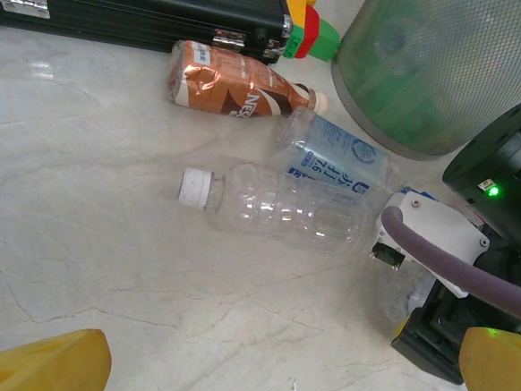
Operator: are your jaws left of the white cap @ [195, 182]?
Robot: no
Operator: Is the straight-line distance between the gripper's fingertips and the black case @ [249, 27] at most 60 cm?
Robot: yes
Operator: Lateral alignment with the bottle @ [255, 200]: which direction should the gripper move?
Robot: left
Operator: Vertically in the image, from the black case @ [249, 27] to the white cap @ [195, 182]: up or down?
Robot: down
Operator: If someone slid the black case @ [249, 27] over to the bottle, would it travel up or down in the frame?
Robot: down
